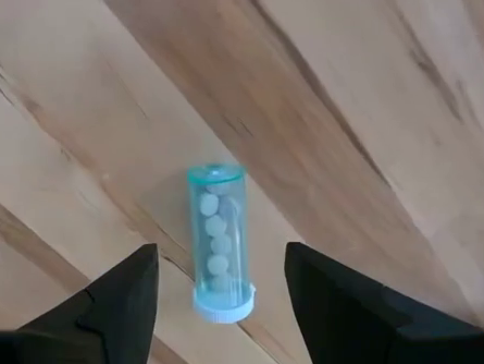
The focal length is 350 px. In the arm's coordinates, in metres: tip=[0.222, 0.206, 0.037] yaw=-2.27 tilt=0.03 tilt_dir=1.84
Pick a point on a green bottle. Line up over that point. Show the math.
Green bottle: at (219, 242)
Where the gripper would land: (221, 204)
Offset right in the picture ≈ 0.000 m
Offset up in the picture ≈ -0.017 m
Picture right, in the arm's axes = (cos(yaw), sin(yaw)) = (cos(-2.27), sin(-2.27)) = (-0.644, -0.765)
Picture up, in the arm's axes = (-sin(yaw), cos(yaw)) = (0.765, -0.644)
Move = offset right × picture right + offset up × picture up = 0.000 × (-0.644, -0.765) + (-0.017) × (0.765, -0.644) = (-0.013, 0.011) m
Goal = tip + move = (0.222, 0.206) + (-0.013, 0.011) = (0.209, 0.217) m
Distance to move = √((-0.013)² + 0.011²) = 0.017 m
Lined up before moving (within 0.02 m)? 0.017 < 0.02, so yes
